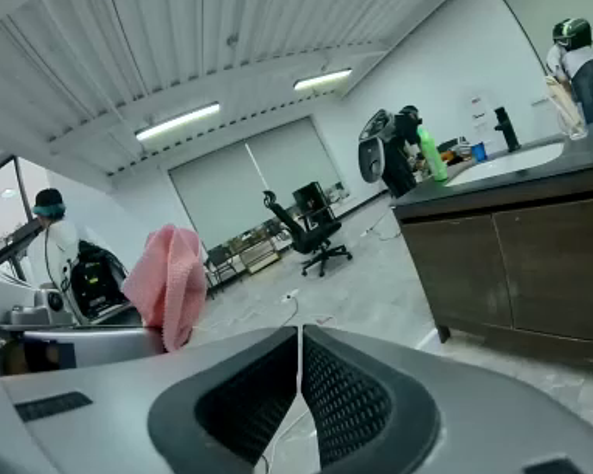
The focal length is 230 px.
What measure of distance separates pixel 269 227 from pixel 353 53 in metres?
3.65

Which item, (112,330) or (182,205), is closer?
(112,330)

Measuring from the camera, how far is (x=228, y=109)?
3.81 metres

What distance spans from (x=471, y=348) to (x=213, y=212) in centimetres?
453.8

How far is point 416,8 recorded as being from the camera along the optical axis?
100.93 inches

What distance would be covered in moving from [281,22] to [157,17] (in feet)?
4.80

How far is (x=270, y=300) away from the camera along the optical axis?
2706 mm

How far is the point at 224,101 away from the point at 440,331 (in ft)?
13.40

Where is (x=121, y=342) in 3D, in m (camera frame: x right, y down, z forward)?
(-0.117, 0.073, 0.133)

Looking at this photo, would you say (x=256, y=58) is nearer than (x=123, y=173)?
Yes

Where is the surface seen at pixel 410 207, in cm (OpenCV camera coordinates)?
(43.5, -10.7, 83.9)

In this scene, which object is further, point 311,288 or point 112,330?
point 311,288

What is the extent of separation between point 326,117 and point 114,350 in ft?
17.93

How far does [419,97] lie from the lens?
3.61m

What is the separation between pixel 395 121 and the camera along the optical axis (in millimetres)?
2054

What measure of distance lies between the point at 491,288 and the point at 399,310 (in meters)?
0.85

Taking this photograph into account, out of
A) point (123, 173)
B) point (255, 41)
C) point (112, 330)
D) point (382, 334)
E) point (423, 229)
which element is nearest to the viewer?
point (112, 330)

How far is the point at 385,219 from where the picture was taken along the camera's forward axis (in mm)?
3479

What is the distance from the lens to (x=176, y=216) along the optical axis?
4303 millimetres

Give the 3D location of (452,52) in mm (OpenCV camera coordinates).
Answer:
(2513, -2898, 2676)

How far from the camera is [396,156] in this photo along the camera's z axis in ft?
6.80

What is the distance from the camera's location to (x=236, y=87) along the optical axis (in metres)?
3.18

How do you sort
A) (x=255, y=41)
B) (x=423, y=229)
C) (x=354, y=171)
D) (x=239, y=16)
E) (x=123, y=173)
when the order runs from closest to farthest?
1. (x=423, y=229)
2. (x=239, y=16)
3. (x=255, y=41)
4. (x=123, y=173)
5. (x=354, y=171)
